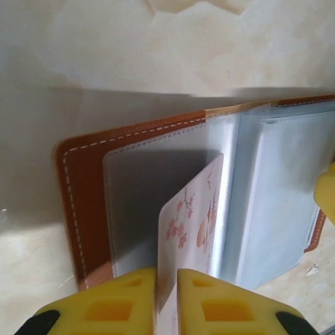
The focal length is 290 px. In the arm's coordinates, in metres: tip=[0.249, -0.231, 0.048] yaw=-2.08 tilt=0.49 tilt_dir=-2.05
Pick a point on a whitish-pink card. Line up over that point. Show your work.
Whitish-pink card: at (189, 218)
Spot straight below the gripper: (167, 281)
Offset right in the image ≈ 0.011 m
Offset up in the image ≈ 0.017 m
Image right, in the arm's axes = (cos(yaw), sin(yaw)) = (cos(-2.08), sin(-2.08)) = (-0.487, -0.873)
Image up, in the arm's axes = (-sin(yaw), cos(yaw)) = (0.873, -0.487)
Move = offset right × image right + offset up × image up = 0.011 × (-0.487, -0.873) + 0.017 × (0.873, -0.487) = (0.009, -0.018) m
New position = tip + move = (0.249, -0.231) + (0.009, -0.018) = (0.258, -0.249) m
Length of the move = √(0.009² + (-0.018)²) = 0.02012 m
Lined up to begin with (within 0.02 m)? 0.02012 ≥ 0.02, so no
